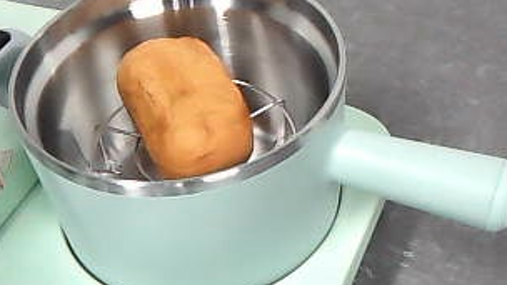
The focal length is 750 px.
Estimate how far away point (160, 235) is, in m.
0.33
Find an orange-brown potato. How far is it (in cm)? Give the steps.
Pixel: (184, 102)
Opposite edges: (137, 129), (233, 81)
Size in the image = sqrt((233 - 137)**2 + (129 - 81)**2) = 107 px
Physical size ~ 5.0 cm
Distance from the camera = focal length * physical size / size in the image = 750 * 5.0 / 107 = 35.0 cm
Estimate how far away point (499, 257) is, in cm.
44.0
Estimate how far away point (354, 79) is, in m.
0.56
